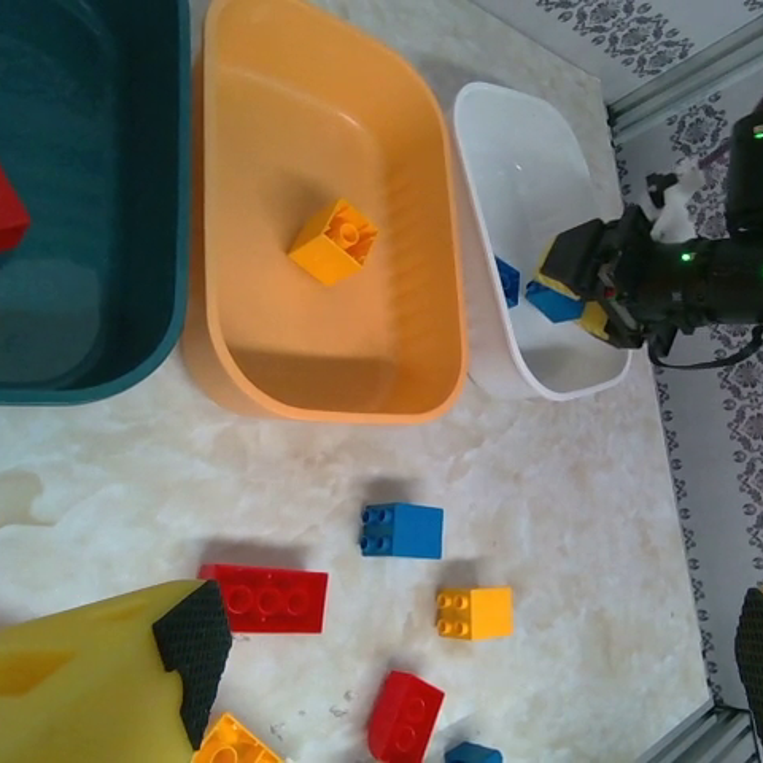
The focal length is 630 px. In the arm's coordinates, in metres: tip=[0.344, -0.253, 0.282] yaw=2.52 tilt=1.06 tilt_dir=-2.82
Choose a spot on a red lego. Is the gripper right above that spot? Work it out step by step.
Red lego: at (267, 600)
Going straight down, the gripper lands at: (35, 601)
Gap right in the picture ≈ 0.097 m
Gap up in the picture ≈ 0.002 m
Picture right, in the arm's axes = (cos(yaw), sin(yaw)) = (cos(2.52), sin(2.52)) = (-0.813, 0.582)
Picture up, in the arm's axes = (-sin(yaw), cos(yaw)) = (-0.582, -0.813)
Move = gap right · picture right + gap up · picture up = 0.097 · (-0.813, 0.582) + 0.002 · (-0.582, -0.813) = (-0.080, 0.055) m
Goal = tip + move = (0.344, -0.253) + (-0.080, 0.055) = (0.264, -0.198) m
Distance to move = √((-0.080)² + 0.055²) = 0.097 m
Lined up (within 0.02 m)? 0.097 ≥ 0.02, so no
